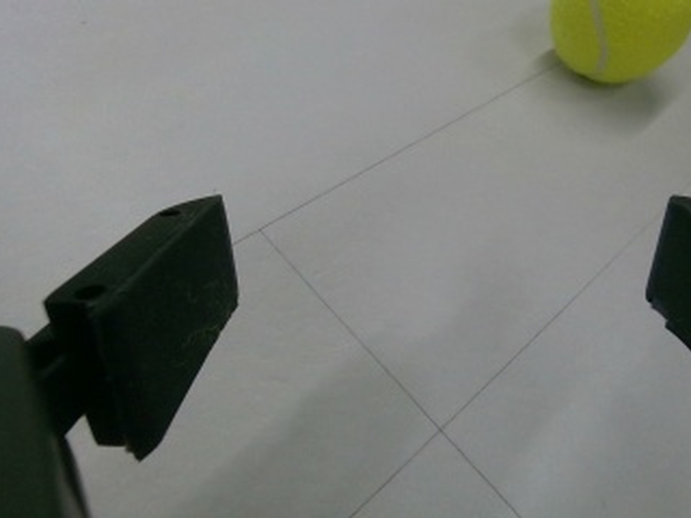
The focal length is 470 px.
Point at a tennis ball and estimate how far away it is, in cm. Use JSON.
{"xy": [616, 37], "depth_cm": 20.3}
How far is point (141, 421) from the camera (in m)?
0.07
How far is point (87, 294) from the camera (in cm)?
6.3
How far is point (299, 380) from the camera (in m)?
0.13
